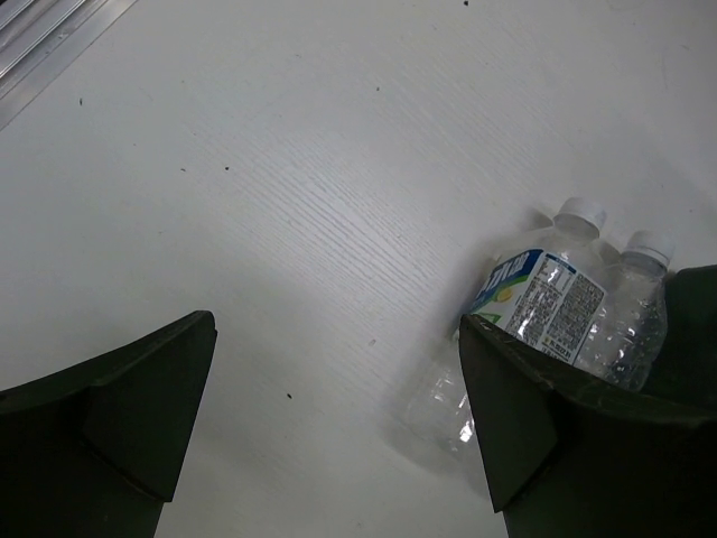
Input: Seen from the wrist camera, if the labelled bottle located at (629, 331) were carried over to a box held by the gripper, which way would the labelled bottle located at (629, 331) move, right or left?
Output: left
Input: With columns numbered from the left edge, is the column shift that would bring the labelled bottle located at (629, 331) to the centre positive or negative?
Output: negative
